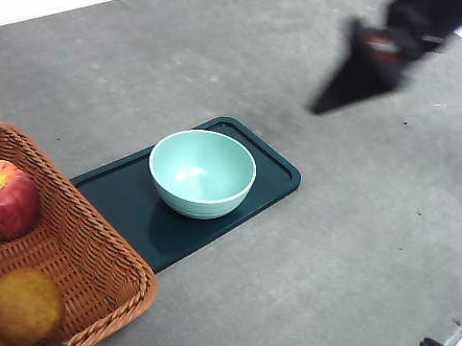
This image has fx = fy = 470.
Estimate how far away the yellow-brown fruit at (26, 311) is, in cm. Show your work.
Physical size ≈ 6.7 cm
Edges: (13, 270), (37, 344)
Apparent size = √((37 − 13)² + (344 − 270)²) = 78 px
Distance from the camera = focal length × physical size / apparent size = 470 × 6.7 / 78 = 40.4 cm
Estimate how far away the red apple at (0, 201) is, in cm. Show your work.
Physical size ≈ 7.8 cm
Edges: (0, 160), (0, 240)
Apparent size = 240 − 160 = 80 px
Distance from the camera = focal length × physical size / apparent size = 470 × 7.8 / 80 = 45.8 cm
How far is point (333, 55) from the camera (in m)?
0.851
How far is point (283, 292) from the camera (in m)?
0.510
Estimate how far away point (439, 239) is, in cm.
59.9
